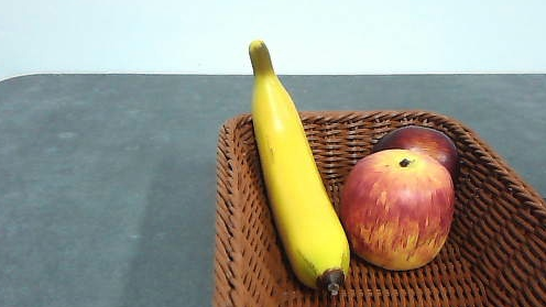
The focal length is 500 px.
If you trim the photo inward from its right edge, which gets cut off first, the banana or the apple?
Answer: the apple
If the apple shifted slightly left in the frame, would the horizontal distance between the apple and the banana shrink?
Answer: yes
